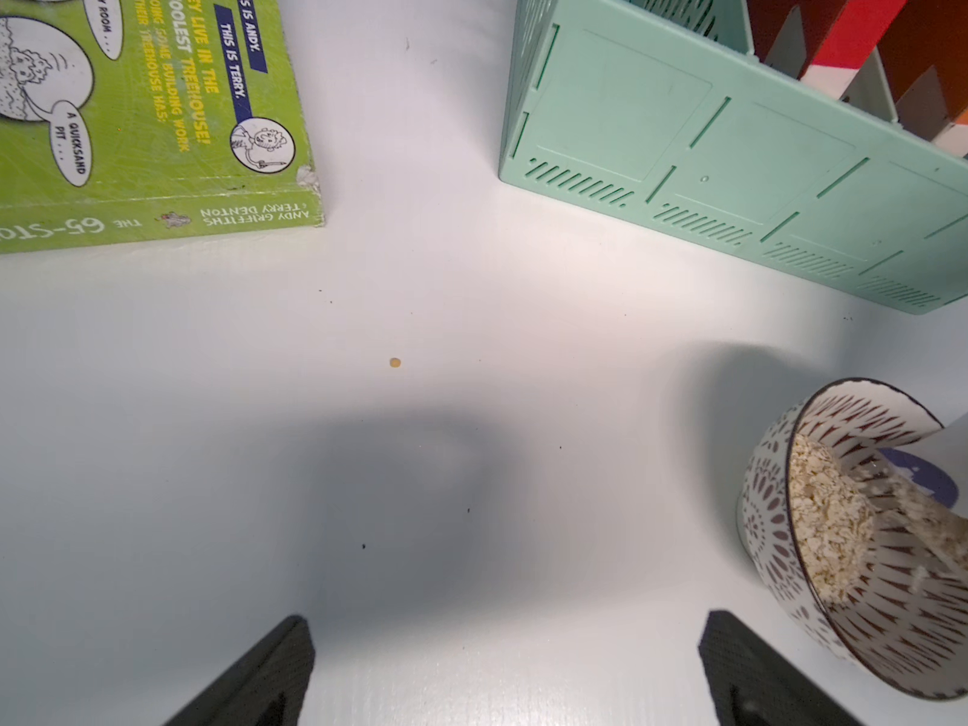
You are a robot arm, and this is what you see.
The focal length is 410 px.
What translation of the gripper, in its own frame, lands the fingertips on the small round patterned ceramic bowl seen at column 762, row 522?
right by 105 mm, down by 33 mm, forward by 63 mm
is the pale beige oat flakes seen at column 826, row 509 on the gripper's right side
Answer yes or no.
yes
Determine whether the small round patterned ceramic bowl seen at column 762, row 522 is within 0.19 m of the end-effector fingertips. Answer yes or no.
yes
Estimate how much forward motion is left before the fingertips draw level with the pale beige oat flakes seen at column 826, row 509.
90 mm
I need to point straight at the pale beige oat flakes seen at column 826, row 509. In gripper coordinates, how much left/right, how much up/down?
right by 156 mm, down by 51 mm
